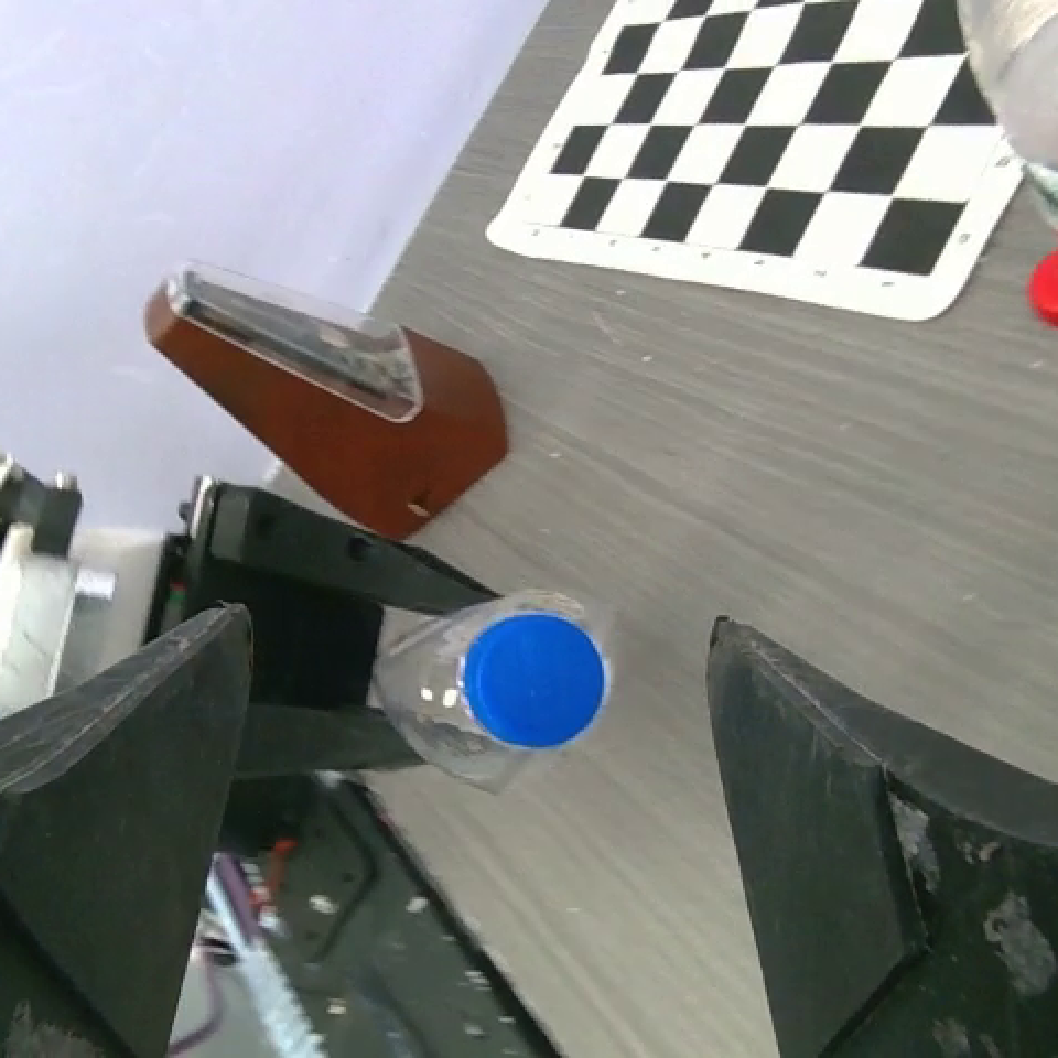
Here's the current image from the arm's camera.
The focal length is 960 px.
Q: To move the view from the blue cap @ (536, 660) over to the brown metronome, should the frame pan left or right?
A: left
Q: If the length of the brown metronome is found by multiplying the length of the blue cap @ (536, 660) by some factor, would a factor bigger than 1 be wrong?
A: no
Q: To make the blue cap @ (536, 660) bump the brown metronome by a sideways shove, should the shove go rightward or leftward, as the camera sees it?
A: leftward
Q: Should the robot plan a narrower path for the brown metronome than for the blue cap @ (536, 660)?
A: no
Q: If your eyes travel down the frame, which of the blue cap @ (536, 660) or the brown metronome is the final one they meet?
A: the blue cap
